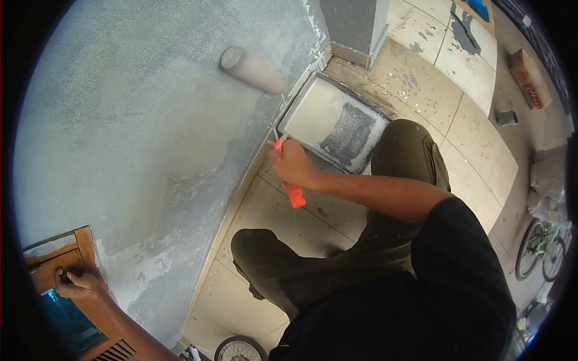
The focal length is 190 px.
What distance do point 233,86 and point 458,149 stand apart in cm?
85.5

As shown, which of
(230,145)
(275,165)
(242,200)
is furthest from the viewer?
(242,200)

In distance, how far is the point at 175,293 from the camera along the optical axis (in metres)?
0.670

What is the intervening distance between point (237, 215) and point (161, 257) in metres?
0.443

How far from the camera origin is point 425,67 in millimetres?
544

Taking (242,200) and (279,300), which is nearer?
(279,300)

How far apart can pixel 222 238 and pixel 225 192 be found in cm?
35.0

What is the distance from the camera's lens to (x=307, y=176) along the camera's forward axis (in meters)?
0.345

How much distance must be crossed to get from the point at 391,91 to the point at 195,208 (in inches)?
32.69

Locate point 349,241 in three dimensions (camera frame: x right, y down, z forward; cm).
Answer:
(22.7, 26.8, 74.3)

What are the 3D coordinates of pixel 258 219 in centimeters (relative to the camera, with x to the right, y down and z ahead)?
(-17.6, 18.6, 82.4)

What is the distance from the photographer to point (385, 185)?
0.285 metres

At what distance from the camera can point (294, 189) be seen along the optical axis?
0.393 meters

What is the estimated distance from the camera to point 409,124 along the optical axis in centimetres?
33.6

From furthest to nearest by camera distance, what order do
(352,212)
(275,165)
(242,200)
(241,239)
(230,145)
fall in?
(242,200)
(352,212)
(241,239)
(230,145)
(275,165)

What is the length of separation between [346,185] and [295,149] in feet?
0.402

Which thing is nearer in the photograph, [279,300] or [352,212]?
[279,300]

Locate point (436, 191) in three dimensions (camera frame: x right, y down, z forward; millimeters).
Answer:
(230, 21, 243)

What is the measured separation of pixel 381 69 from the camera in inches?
23.70

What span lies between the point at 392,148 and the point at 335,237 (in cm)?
51.4

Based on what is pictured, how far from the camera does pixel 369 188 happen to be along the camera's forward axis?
29.8 centimetres

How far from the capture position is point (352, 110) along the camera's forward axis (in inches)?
25.27

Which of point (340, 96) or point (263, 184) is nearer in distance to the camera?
point (340, 96)
